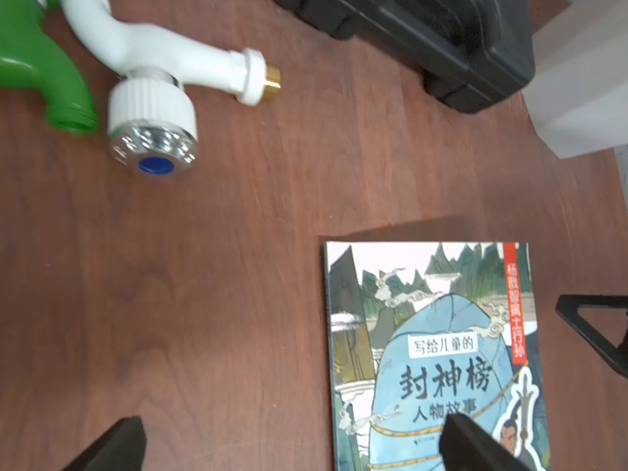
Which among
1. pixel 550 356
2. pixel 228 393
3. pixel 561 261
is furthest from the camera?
pixel 561 261

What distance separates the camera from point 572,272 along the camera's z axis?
16.25 inches

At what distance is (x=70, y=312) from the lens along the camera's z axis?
0.136 meters

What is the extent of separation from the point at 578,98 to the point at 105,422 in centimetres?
50.2

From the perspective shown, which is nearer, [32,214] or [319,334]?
[32,214]

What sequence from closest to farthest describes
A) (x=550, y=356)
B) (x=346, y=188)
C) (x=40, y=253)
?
(x=40, y=253) < (x=346, y=188) < (x=550, y=356)

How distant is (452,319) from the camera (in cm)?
24.8

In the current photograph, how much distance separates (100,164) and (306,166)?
0.120m

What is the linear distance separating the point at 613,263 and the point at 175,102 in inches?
24.60

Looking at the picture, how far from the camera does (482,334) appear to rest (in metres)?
0.260

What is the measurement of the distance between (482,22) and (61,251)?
324mm

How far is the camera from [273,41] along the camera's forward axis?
0.719 feet

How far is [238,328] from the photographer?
0.176m

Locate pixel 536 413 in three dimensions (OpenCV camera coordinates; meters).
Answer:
(0.193, 0.145, 0.282)

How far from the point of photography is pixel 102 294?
144 mm

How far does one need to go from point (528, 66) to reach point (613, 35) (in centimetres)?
13.6

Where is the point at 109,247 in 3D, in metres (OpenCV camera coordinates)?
(-0.100, 0.005, 0.148)

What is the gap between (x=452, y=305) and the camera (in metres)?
0.249

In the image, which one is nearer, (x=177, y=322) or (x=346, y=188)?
(x=177, y=322)

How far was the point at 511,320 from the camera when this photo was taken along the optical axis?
0.919 feet

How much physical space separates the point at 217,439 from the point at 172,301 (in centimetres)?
7.2

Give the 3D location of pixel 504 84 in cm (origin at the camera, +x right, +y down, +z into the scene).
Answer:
(16.3, -12.2, 28.4)
